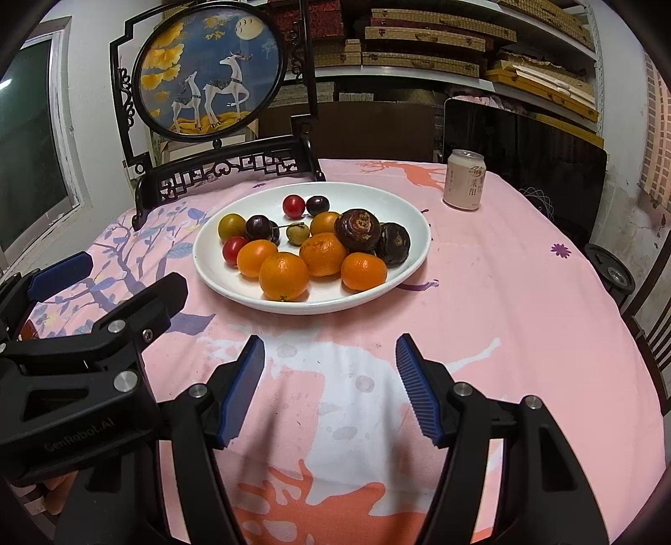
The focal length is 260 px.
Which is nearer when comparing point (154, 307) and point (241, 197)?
point (154, 307)

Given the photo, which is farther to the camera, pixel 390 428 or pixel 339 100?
pixel 339 100

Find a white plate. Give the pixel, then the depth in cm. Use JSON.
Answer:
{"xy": [403, 206], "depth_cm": 30.6}

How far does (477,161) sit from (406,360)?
13.86 inches

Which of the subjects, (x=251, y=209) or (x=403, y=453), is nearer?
(x=403, y=453)

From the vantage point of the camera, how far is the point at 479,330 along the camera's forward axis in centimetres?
18.7

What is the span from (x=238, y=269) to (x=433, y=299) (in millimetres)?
182

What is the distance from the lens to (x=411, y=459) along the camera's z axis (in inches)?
4.63

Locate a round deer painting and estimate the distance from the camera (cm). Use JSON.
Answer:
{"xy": [210, 71], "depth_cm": 32.5}

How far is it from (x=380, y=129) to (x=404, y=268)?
999mm

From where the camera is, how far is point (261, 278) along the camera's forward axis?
202 millimetres

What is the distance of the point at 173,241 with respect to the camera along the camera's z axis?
0.329 metres

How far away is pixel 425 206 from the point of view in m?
0.371

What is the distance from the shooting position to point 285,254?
8.12 inches

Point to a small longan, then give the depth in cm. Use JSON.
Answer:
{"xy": [298, 233], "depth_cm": 27.3}

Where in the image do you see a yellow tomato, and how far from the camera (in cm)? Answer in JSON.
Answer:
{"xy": [232, 225], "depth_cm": 27.1}

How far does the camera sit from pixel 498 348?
0.169 metres

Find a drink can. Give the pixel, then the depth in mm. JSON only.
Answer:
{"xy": [464, 179], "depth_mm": 334}

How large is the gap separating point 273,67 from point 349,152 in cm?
76.2

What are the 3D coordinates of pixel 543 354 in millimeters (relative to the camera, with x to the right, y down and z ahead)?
(177, 67, 153)

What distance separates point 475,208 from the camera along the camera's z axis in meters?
0.360

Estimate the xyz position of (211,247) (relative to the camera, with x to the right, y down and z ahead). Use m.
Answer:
(-0.135, -0.030, 0.266)
